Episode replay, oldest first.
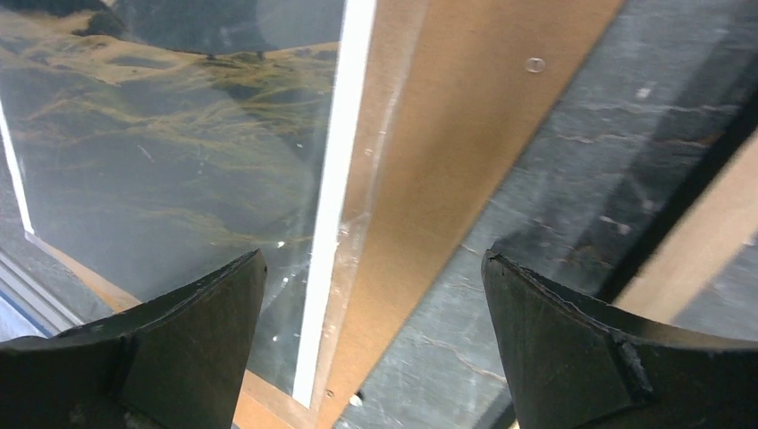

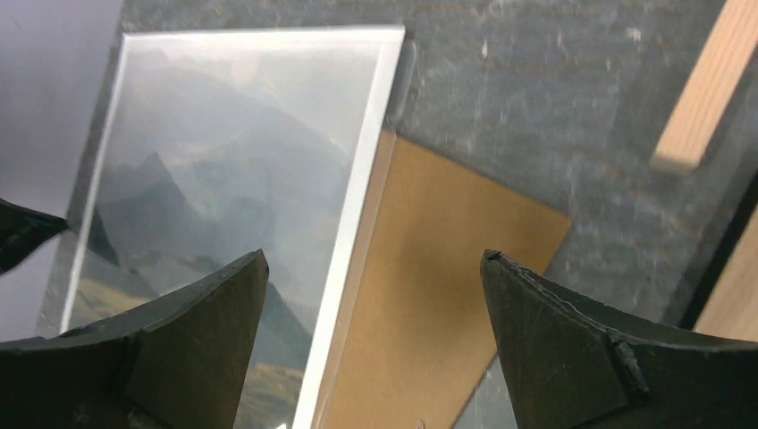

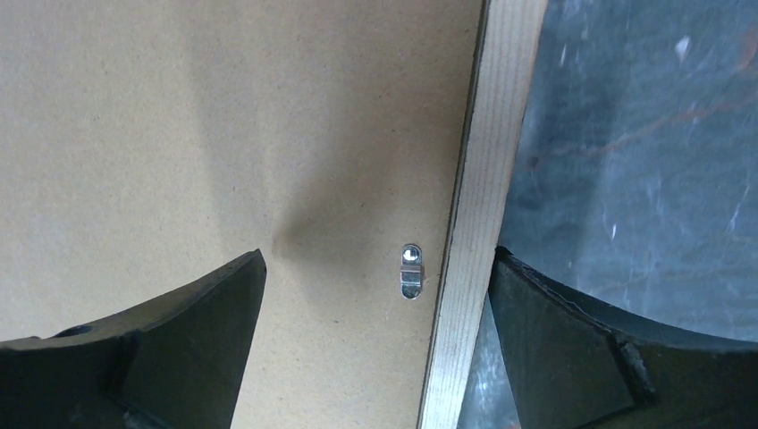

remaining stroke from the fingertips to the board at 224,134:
4 centimetres
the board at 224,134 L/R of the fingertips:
left
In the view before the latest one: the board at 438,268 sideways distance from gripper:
right 3 centimetres
